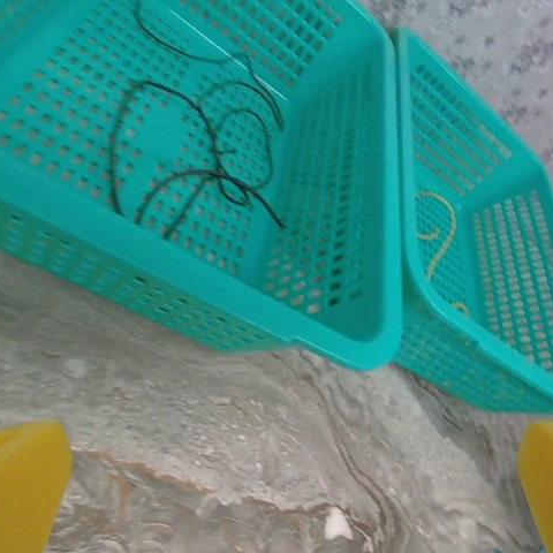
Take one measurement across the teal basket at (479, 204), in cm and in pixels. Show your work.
True size ≈ 35.9 cm
Opposite edges: (395, 33), (520, 412)
Apparent size = √((520 − 395)² + (412 − 33)²) = 399 px
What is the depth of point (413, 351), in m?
0.330
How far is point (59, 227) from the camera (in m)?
0.138
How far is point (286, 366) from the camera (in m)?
0.303
